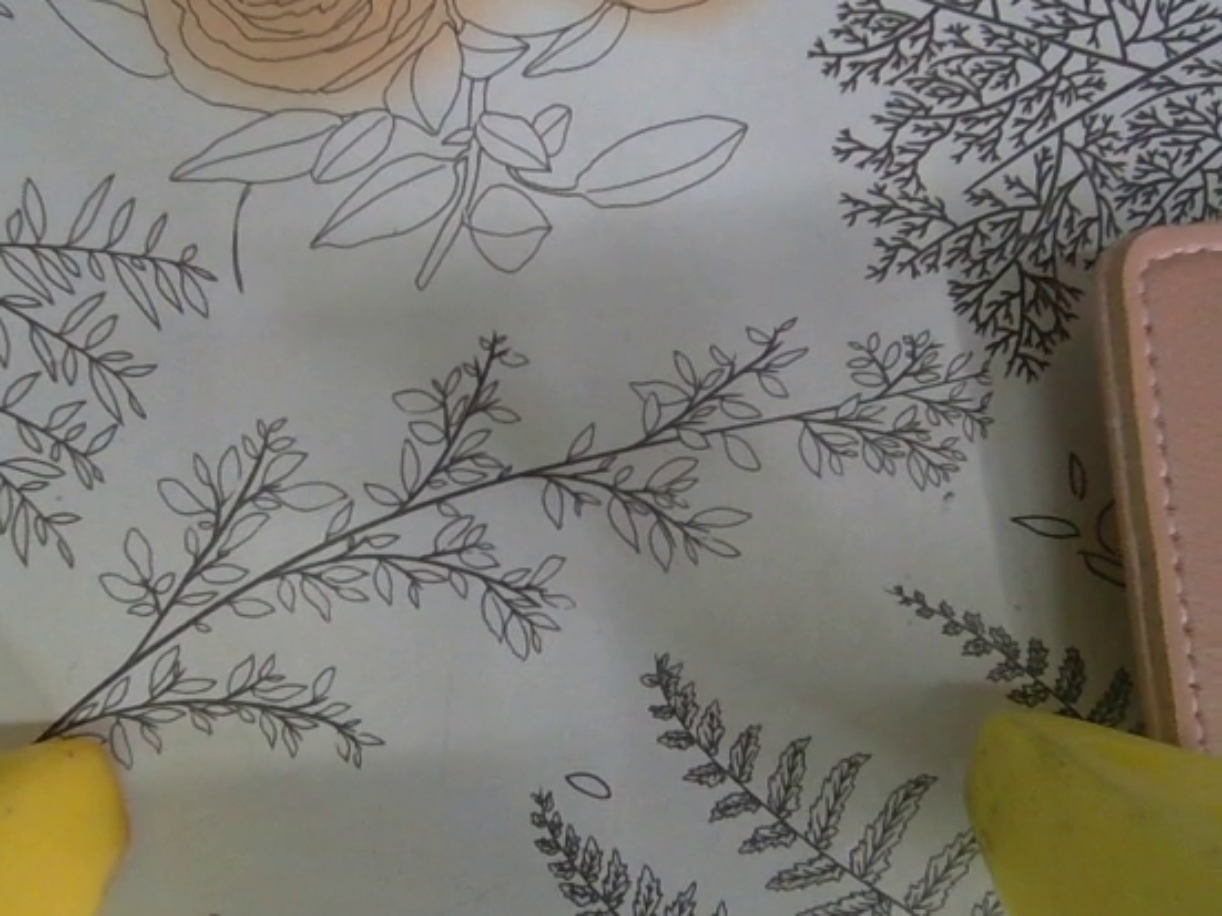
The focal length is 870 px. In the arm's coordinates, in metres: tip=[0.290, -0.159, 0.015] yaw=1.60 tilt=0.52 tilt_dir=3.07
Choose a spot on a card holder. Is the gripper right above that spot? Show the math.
Card holder: pixel (1161, 282)
Spot straight below the gripper: (535, 761)
Gap right in the image ~ 0.069 m
Gap up in the image ~ 0.052 m
Image right, in the arm's axes = (cos(yaw), sin(yaw)) = (cos(1.60), sin(1.60)) = (-0.029, 1.000)
Image up, in the arm's axes = (-sin(yaw), cos(yaw)) = (-1.000, -0.029)
Move = gap right * image right + gap up * image up = 0.069 * (-0.029, 1.000) + 0.052 * (-1.000, -0.029) = (-0.054, 0.067) m
New position = tip + move = (0.290, -0.159) + (-0.054, 0.067) = (0.236, -0.092) m
Length of the move = sqrt((-0.054)**2 + 0.067**2) = 0.086 m
Lined up (within 0.02 m)? 0.086 >= 0.02, so no
